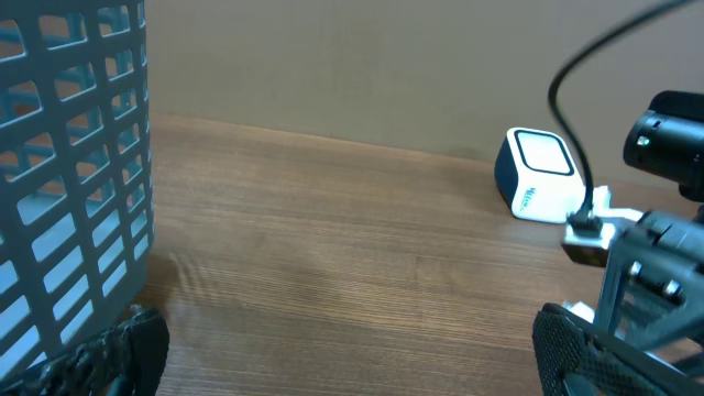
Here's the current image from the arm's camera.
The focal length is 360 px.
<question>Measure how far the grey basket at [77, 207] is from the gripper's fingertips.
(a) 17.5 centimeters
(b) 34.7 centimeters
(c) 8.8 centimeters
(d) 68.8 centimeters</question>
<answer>a</answer>
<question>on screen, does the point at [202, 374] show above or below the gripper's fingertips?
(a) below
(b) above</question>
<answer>a</answer>
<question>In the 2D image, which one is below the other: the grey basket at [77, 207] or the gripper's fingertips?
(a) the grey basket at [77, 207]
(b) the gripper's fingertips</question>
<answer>b</answer>
